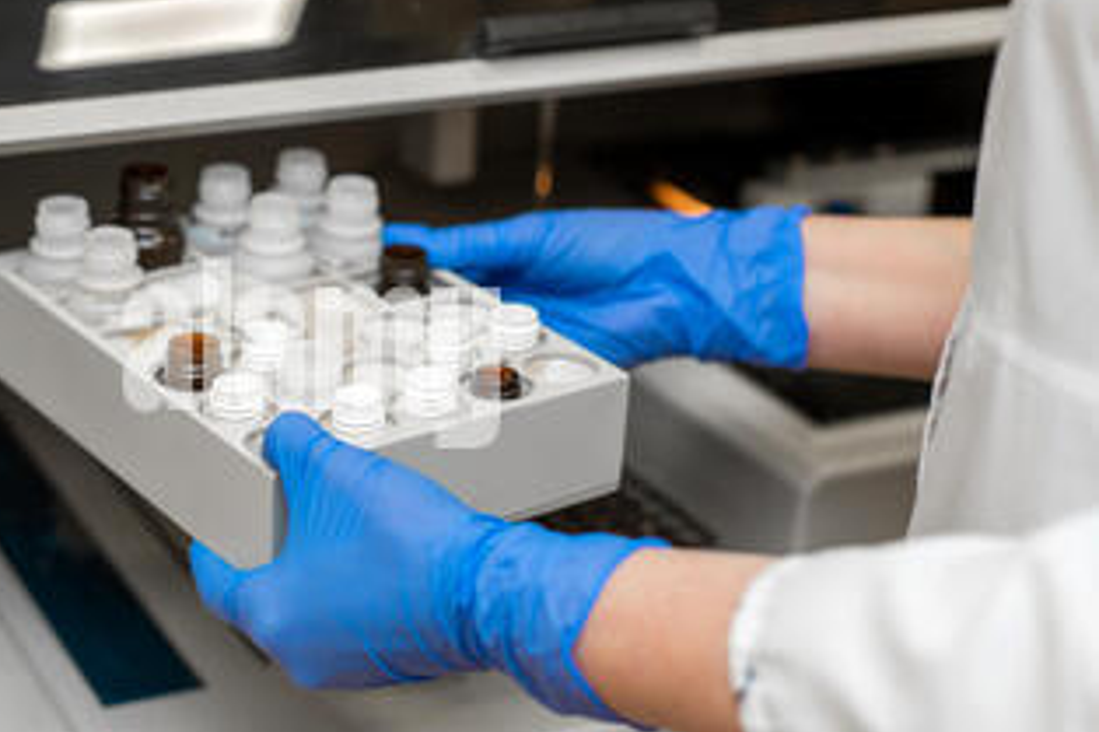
* **width (the blue nitrile glove located at 411,579):** 0.08 meters
* **the blue nitrile glove located at 411,579 z-depth:** 1.13 meters
